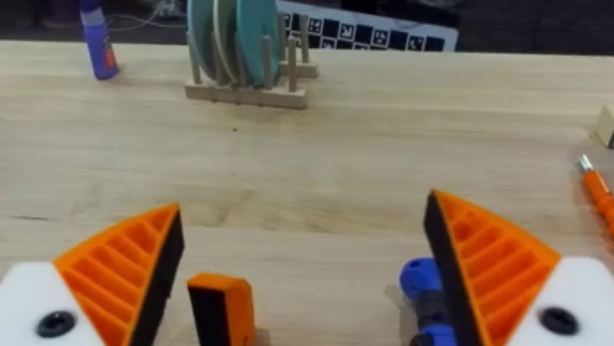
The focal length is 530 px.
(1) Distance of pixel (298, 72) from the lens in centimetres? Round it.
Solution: 59 centimeters.
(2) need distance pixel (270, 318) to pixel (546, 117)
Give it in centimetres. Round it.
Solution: 36 centimeters.
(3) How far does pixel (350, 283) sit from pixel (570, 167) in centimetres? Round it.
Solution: 24 centimeters.
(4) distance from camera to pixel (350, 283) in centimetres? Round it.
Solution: 37 centimeters.
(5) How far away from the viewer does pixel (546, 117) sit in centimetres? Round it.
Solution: 53 centimeters.
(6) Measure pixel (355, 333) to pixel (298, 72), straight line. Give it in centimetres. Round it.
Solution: 34 centimeters.
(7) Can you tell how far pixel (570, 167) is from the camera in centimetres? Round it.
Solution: 47 centimeters.
